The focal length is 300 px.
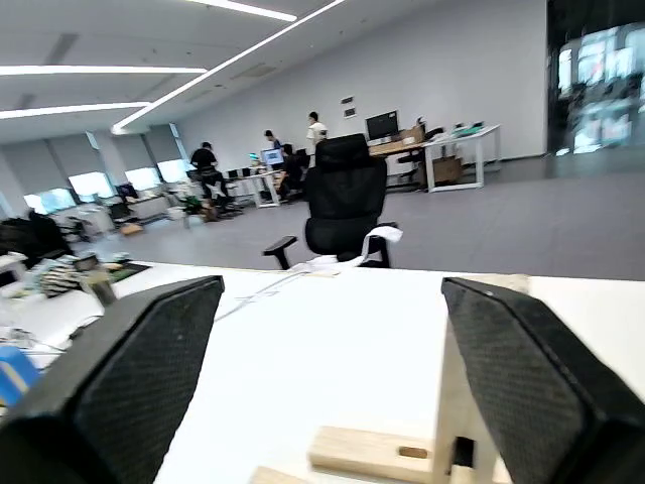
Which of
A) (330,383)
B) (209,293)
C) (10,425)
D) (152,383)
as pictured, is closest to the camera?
(10,425)

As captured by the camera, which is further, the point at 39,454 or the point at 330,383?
the point at 330,383

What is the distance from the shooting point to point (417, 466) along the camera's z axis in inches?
9.97

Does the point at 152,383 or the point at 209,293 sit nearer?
the point at 152,383

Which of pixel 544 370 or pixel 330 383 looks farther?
pixel 330 383

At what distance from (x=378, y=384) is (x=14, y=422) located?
367 mm

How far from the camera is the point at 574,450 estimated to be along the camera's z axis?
46 millimetres

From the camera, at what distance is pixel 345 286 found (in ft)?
2.04

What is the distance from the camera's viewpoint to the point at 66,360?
5.7 centimetres

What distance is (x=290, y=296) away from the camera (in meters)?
0.63

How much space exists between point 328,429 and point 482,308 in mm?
282

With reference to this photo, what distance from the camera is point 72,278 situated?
98.0 cm

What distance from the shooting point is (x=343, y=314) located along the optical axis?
20.84 inches

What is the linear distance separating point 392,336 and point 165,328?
0.41 m

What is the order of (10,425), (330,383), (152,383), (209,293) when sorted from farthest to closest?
(330,383) > (209,293) > (152,383) > (10,425)

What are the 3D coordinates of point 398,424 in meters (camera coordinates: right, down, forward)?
(0.073, 0.167, 0.316)

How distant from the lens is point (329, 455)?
0.28 m

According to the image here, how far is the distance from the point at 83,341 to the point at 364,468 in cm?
27.5

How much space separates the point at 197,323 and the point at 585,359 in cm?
8.6

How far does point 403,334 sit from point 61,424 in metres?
0.44

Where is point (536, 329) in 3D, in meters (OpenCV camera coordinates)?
(0.041, 0.013, 0.061)

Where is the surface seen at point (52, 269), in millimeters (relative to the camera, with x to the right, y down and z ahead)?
(-913, 23, 1009)

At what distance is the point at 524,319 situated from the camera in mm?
64
